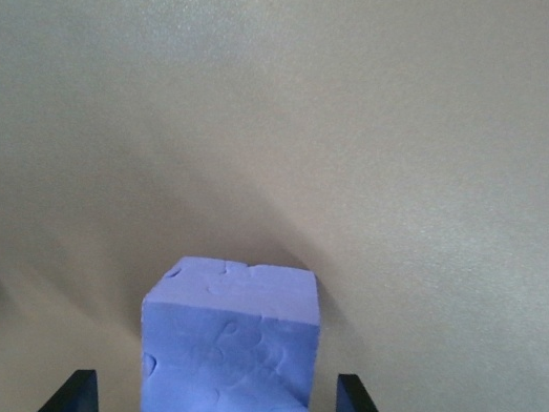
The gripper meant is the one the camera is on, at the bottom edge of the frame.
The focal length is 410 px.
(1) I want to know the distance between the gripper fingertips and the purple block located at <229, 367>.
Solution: Estimated at 36 mm.
